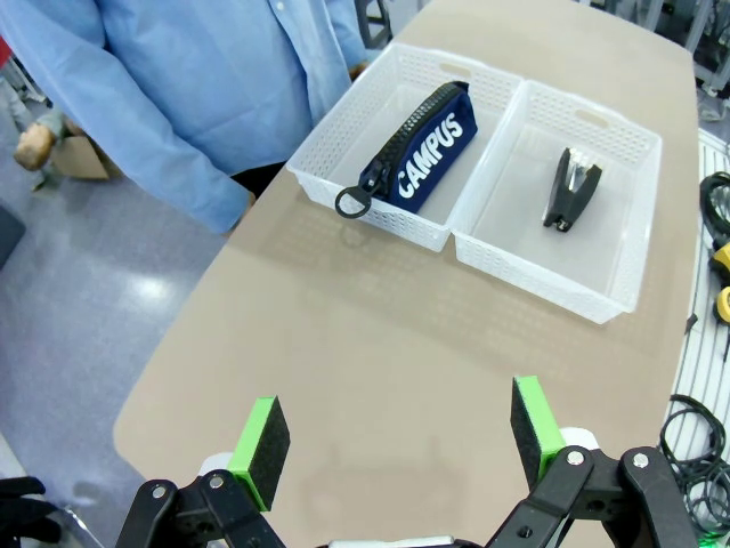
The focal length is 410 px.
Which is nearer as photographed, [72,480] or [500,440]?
[500,440]

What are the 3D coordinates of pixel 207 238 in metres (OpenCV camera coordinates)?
(-0.701, -0.190, 1.711)

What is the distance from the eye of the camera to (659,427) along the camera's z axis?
1.222 ft

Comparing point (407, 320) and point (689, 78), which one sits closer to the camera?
point (407, 320)

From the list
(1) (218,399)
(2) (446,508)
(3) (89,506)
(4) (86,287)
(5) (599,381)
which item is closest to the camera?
(2) (446,508)

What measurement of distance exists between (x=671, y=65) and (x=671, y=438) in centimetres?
73.5

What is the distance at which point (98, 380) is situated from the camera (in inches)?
58.19

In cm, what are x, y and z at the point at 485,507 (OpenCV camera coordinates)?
(12.1, 23.2, 37.2)

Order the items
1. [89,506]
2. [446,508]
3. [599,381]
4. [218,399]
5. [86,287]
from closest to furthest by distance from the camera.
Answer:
1. [446,508]
2. [599,381]
3. [218,399]
4. [89,506]
5. [86,287]

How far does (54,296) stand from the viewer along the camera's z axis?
1.69 m

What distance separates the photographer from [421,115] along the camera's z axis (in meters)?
0.47

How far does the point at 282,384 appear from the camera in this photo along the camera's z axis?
0.45 metres

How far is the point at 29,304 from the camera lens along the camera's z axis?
1.70 m

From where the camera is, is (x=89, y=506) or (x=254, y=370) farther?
(x=89, y=506)

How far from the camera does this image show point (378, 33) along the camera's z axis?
1988 mm

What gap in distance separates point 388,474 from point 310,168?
0.38 m

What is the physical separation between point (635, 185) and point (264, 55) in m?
0.56

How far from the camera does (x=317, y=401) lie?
0.44 metres

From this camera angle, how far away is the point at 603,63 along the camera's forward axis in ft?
2.05

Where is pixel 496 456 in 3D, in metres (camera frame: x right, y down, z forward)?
(0.135, 0.182, 0.393)

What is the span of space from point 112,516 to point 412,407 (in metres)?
1.57

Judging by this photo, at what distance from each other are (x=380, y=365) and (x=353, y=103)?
36.0 cm

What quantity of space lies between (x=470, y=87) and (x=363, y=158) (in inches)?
7.94
